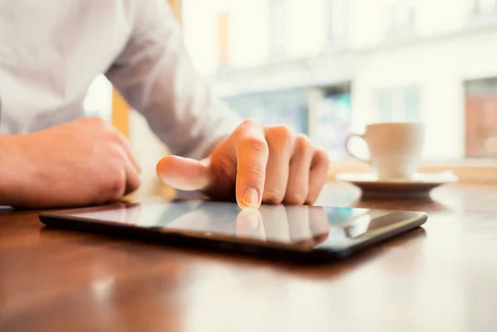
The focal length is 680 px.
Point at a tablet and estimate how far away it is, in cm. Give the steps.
Position in the image: (245, 227)
Edges: (40, 217), (421, 224)
Size in the image = sqrt((421 - 40)^2 + (224 - 217)^2) = 381 px
Real size ≈ 26.2 cm
Depth = focal length * real size / size in the image = 680 * 26.2 / 381 = 46.8 cm
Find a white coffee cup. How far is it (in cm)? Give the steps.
Position in the image: (392, 148)
Edges: (345, 147), (422, 149)
Size in the image = sqrt((422 - 345)^2 + (149 - 147)^2) = 77 px
Real size ≈ 9.0 cm
Depth = focal length * real size / size in the image = 680 * 9.0 / 77 = 79.5 cm
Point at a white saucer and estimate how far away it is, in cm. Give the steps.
Position in the image: (398, 184)
Edges: (337, 179), (457, 179)
Size in the image = 457 - 337 = 120 px
Real size ≈ 13.3 cm
Depth = focal length * real size / size in the image = 680 * 13.3 / 120 = 75.4 cm
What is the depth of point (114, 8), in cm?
88.3
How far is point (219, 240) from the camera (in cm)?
43.3
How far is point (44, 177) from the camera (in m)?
0.629
